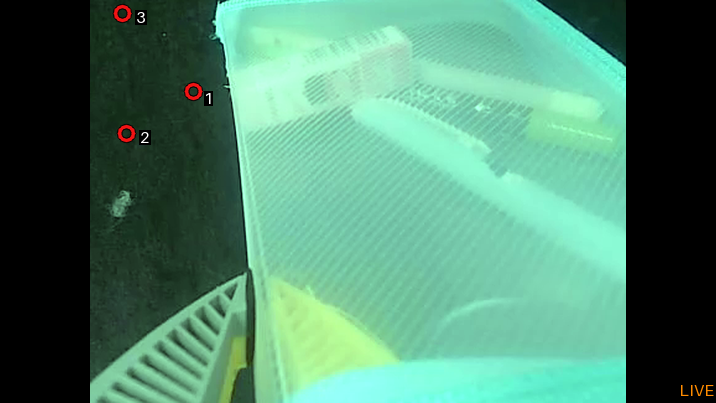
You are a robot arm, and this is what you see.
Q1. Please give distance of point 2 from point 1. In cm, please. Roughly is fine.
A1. 3cm

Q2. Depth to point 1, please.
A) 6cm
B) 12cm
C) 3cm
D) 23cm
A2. D) 23cm

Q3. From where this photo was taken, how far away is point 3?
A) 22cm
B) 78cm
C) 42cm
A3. A) 22cm

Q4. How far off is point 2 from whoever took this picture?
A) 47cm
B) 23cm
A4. B) 23cm

